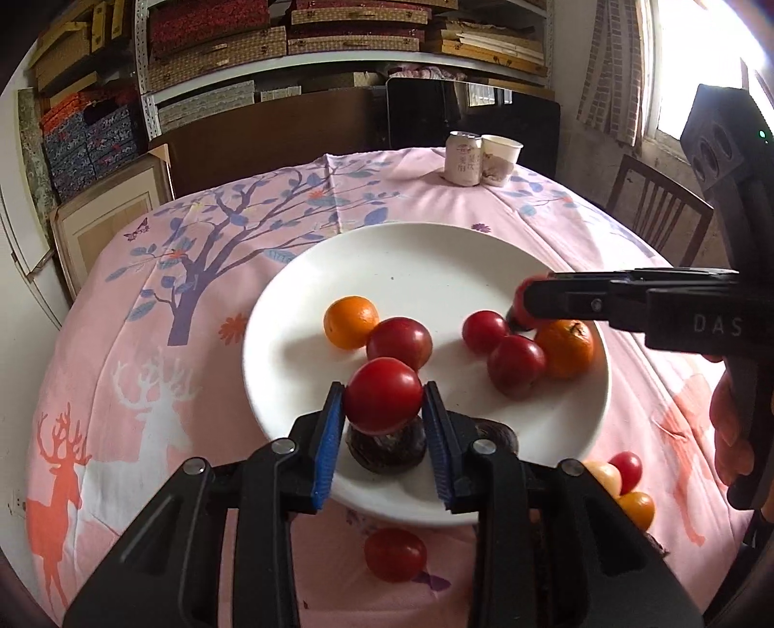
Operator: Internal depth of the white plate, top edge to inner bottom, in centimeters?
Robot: 3
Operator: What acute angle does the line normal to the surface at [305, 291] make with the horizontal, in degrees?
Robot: 53
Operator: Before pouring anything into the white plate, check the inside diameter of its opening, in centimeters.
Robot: 24
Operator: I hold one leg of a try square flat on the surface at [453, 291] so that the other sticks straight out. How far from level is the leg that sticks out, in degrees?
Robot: 87
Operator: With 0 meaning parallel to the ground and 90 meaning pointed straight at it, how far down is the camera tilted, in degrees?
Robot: 46
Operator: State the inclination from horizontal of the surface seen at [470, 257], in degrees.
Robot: 37
